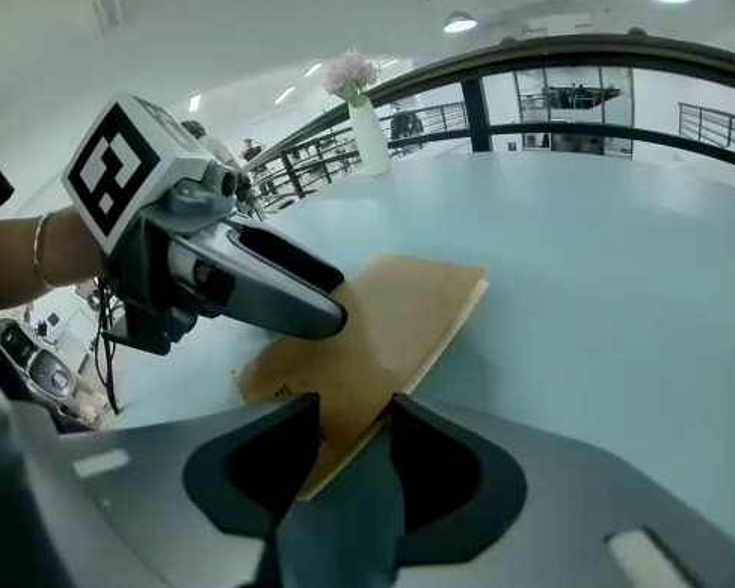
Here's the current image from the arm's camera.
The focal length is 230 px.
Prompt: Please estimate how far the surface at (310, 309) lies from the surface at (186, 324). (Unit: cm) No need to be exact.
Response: Somewhere around 9 centimeters.

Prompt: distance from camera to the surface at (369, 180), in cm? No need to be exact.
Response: I'd say 55 centimeters.

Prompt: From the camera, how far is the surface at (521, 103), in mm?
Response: It's roughly 4708 millimeters from the lens.

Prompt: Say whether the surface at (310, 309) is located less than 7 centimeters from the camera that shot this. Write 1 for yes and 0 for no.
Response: 0

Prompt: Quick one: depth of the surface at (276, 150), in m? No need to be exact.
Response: Maybe 1.48 meters.

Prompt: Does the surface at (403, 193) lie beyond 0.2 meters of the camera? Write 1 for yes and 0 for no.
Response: 1

